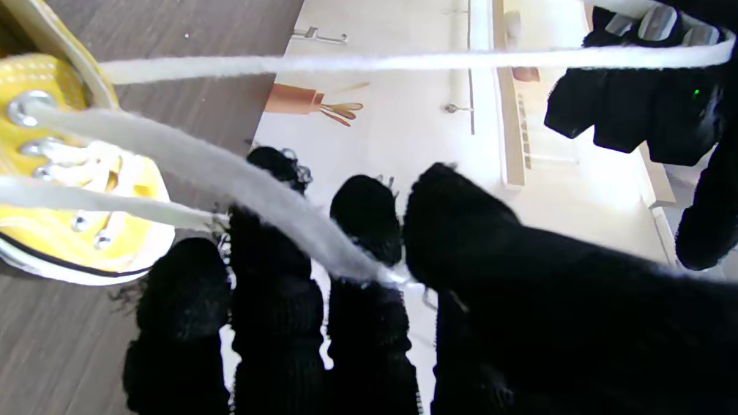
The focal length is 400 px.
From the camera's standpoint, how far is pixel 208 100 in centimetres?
40.5

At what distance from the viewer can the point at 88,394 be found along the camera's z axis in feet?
0.882

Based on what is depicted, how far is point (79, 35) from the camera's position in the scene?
19.6cm

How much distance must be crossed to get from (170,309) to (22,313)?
0.180 meters

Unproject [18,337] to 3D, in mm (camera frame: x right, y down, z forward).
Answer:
(-185, 69, 192)

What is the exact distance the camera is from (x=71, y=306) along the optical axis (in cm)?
23.4

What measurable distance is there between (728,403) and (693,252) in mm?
148

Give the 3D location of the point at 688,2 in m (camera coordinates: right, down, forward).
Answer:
(0.126, -0.081, 0.170)

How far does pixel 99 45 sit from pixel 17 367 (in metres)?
0.182

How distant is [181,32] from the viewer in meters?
0.315

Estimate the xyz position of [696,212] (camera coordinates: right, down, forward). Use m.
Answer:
(0.136, 0.002, 0.178)

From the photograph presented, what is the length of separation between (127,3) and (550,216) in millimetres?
450

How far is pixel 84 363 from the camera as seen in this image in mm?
260

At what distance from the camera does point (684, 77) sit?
171mm

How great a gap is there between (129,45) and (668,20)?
0.284 metres

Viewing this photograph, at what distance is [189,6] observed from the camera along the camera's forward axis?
1.056ft

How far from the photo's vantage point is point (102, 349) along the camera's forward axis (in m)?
0.279
